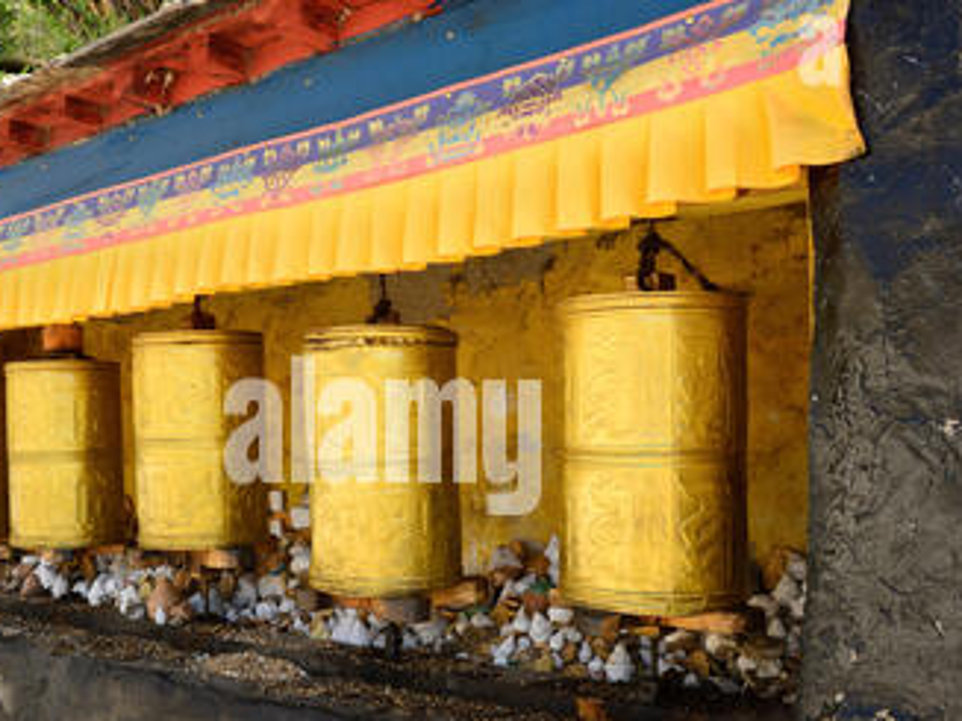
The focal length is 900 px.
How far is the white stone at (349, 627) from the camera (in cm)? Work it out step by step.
Edge pixels: (330, 634), (372, 634)
Actual size ≈ 14.9 cm
Size in the image = 372 - 330 = 42 px
Depth = focal length * actual size / size in the image = 900 * 14.9 / 42 = 319.3 cm
